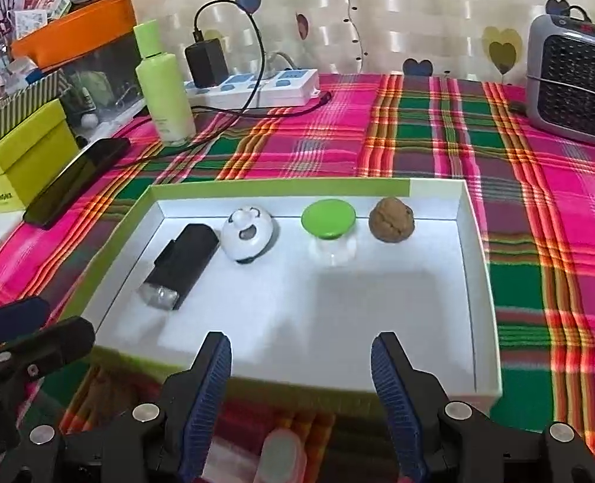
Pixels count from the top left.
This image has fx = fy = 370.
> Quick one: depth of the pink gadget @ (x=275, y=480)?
4.9 in
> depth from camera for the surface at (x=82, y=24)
16.8 in
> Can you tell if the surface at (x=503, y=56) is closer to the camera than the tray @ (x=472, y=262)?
no
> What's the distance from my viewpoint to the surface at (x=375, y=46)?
18.7 in
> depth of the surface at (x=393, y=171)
11.6 in
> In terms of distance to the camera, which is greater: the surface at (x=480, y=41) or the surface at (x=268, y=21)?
the surface at (x=268, y=21)
